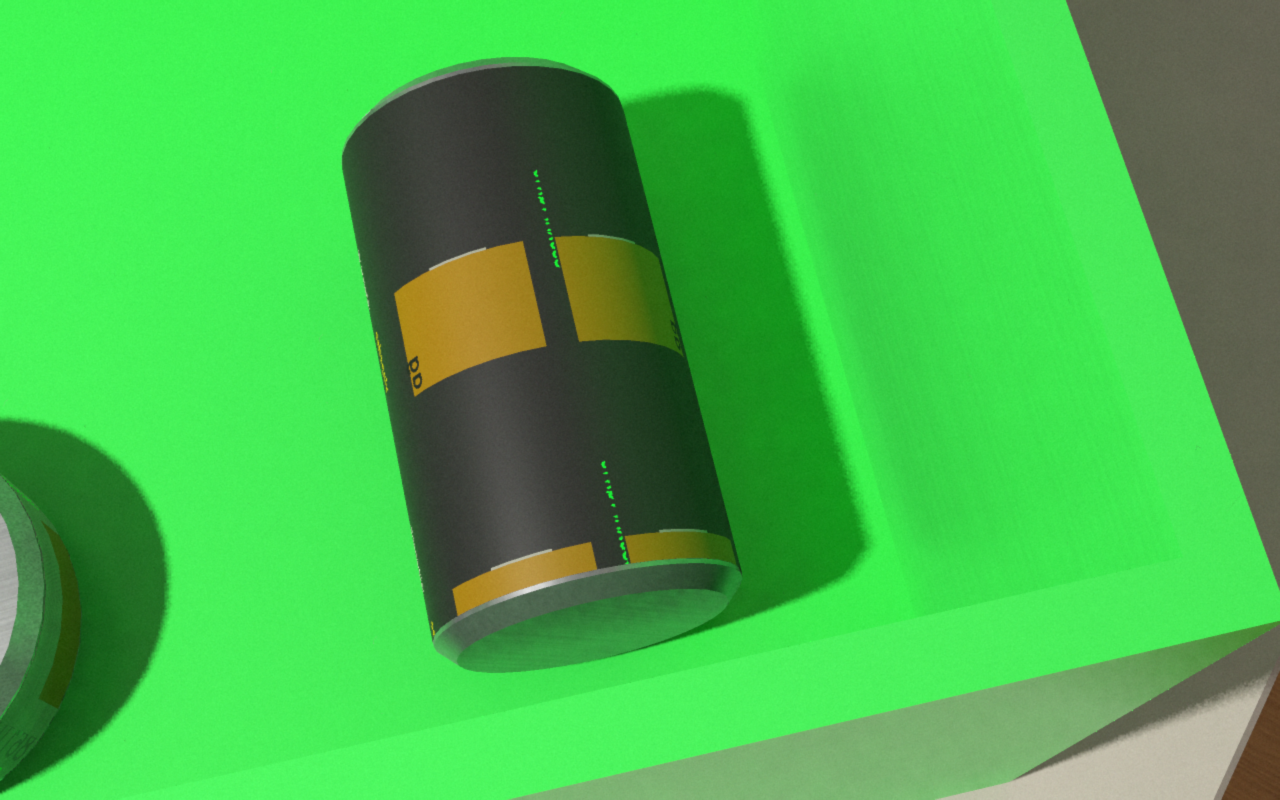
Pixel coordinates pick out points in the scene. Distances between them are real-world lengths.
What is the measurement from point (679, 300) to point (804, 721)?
0.693 feet

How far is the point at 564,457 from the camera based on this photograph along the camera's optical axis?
0.33m

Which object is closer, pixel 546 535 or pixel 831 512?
pixel 546 535

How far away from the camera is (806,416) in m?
0.41

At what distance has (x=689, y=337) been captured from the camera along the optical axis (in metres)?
0.41

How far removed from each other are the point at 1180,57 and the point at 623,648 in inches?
8.47

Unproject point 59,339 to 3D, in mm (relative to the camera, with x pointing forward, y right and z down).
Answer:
(412, -140, -15)

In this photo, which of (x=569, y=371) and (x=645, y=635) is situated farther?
(x=645, y=635)

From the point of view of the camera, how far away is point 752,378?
1.347 ft

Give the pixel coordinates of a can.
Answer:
(534,369)

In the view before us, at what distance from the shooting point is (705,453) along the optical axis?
1.169 ft

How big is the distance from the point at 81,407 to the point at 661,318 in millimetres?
146

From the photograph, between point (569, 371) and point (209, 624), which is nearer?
point (569, 371)

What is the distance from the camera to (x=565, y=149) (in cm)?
36.1

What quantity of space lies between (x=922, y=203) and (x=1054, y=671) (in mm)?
117

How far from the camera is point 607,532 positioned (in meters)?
0.33

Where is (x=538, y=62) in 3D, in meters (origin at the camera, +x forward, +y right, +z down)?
(0.368, -0.022, -0.073)

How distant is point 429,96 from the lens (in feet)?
1.19
